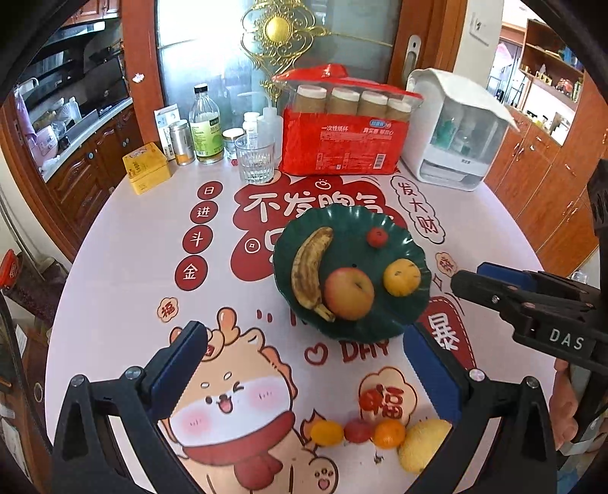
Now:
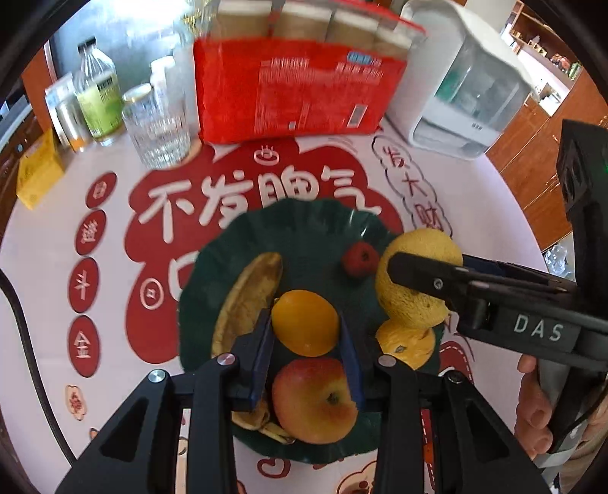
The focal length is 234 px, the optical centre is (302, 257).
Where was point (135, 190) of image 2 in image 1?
[238, 194]
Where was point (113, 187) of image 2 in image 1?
[219, 190]
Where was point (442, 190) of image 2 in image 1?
[439, 209]
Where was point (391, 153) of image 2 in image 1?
[404, 186]
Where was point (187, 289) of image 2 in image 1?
[281, 238]
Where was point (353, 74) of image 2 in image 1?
[374, 134]
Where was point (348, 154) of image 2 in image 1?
[373, 186]
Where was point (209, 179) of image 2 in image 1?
[289, 194]
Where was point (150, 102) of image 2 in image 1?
[244, 141]
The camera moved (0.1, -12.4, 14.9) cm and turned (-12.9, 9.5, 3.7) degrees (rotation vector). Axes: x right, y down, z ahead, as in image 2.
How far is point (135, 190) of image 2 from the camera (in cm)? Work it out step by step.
In image 1: (238, 194)
Lens distortion: too large to triangulate
Depth ≈ 22.5 cm
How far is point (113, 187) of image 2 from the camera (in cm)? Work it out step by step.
In image 1: (219, 190)
Lens distortion: too large to triangulate
Depth ≈ 22.1 cm
